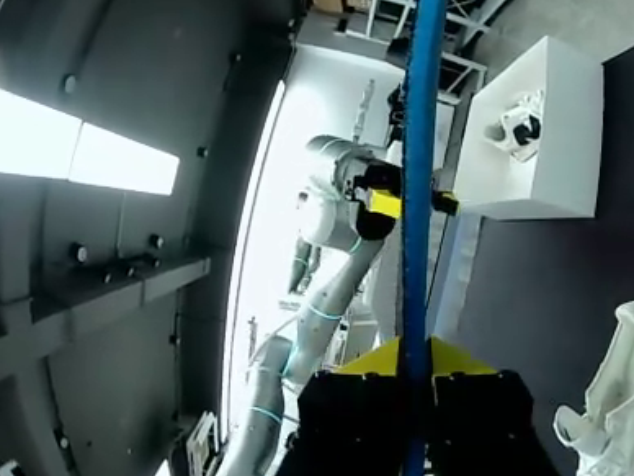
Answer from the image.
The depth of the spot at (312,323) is 78.6 centimetres.
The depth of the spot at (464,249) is 100.6 centimetres.
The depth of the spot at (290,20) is 445.4 centimetres.
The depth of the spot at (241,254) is 496.7 centimetres.
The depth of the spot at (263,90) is 477.0 centimetres.
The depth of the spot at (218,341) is 511.7 centimetres.
